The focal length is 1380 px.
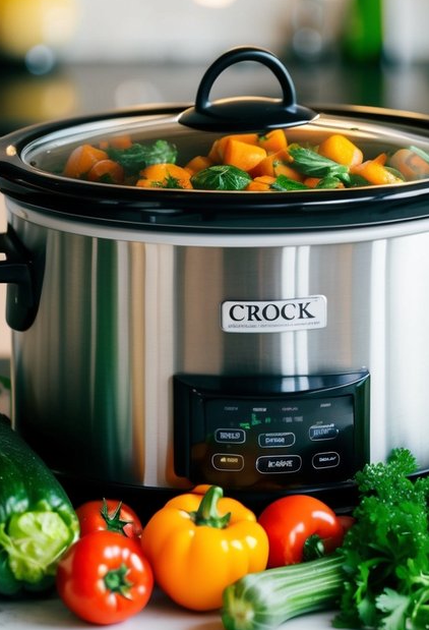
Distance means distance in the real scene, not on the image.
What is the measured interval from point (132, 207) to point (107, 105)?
1.77 metres

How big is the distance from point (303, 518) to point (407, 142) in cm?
40

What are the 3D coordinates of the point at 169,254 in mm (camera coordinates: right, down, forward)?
(-37, -49, 1112)

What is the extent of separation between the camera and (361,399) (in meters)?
1.15

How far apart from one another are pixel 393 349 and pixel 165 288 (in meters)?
0.20

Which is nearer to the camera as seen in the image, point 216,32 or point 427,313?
point 427,313

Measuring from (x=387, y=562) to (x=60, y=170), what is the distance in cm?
46

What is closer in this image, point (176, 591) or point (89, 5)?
point (176, 591)

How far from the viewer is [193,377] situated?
3.71 ft

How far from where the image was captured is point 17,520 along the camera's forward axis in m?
1.06

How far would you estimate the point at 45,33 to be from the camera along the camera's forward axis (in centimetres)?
313

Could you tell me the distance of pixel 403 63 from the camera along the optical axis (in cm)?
322

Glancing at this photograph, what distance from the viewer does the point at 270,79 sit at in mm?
3032

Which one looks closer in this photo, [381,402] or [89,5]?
[381,402]

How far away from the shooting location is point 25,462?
1.10 m

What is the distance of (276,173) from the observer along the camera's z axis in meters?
1.17

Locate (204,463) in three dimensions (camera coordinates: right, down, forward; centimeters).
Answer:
(-1, 12, 115)

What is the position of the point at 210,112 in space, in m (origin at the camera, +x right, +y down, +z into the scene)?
(0.00, -0.19, 1.26)

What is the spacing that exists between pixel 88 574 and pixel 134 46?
2.37 metres

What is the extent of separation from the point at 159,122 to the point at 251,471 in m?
0.38

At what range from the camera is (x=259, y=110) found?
126 centimetres
